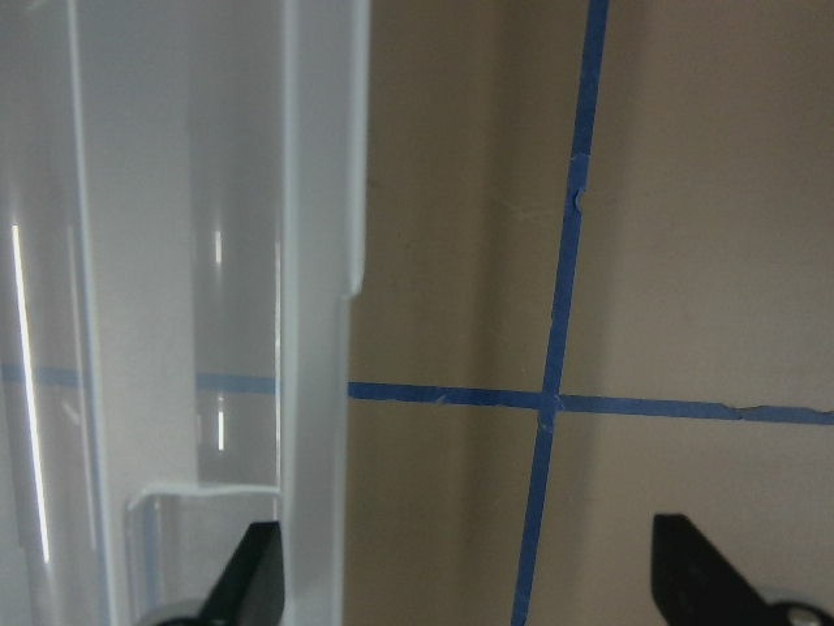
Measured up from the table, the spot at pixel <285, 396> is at 0 millimetres.
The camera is 323 millimetres above the table.
